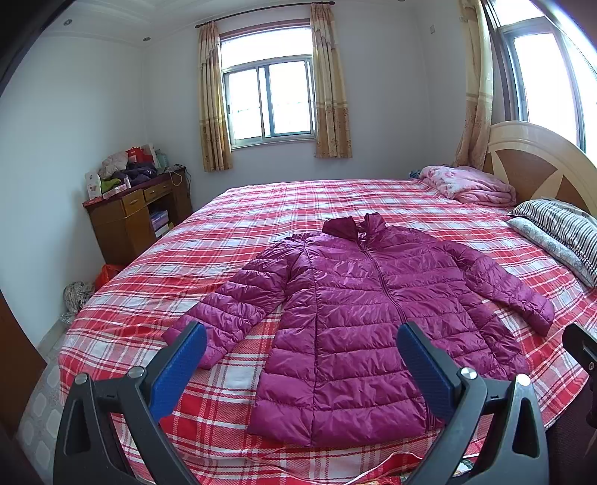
am i right that the bed @ (x=261, y=209) is further from camera than point (x=361, y=96)
Write 1 for yes and 0 for no. (Use 'null' if it's out of view.)
Answer:
0
Point to the flat magenta jacket, then give the depth in metres. (Use 'null' if it's out of view.)
Answer:
(x=358, y=310), 0.37 metres
How far from the camera would you say point (x=160, y=134) is? (in metres) Tell me briefly.
Answer:
The camera is 2.12 metres from point (x=160, y=134).
